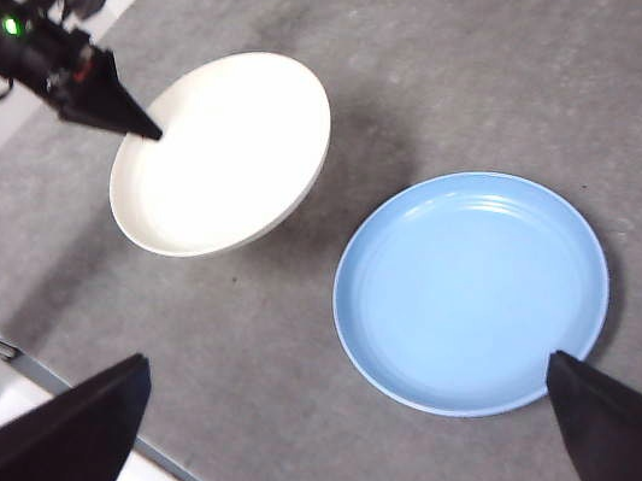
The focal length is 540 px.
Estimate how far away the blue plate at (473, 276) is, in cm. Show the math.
True span ≈ 19.7 cm
Edges: (334, 294), (607, 294)
Apparent span = 607 − 334 = 273 px
Depth = focal length × true span ÷ apparent span = 540 × 19.7 ÷ 273 = 39.0 cm
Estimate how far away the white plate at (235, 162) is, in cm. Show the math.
True span ≈ 18.9 cm
Edges: (136, 242), (308, 69)
Apparent span = √((308 − 136)² + (242 − 69)²) = 244 px
Depth = focal length × true span ÷ apparent span = 540 × 18.9 ÷ 244 = 41.8 cm
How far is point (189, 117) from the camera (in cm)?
47.6
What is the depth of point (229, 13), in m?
0.73
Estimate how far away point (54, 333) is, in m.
0.54
